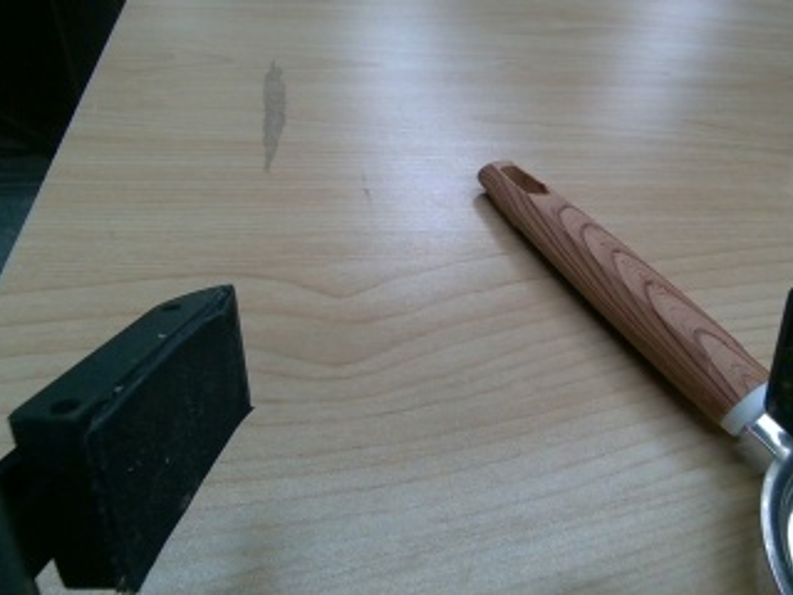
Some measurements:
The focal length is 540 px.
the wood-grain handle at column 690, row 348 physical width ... 2 cm
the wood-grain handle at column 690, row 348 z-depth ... 14 cm
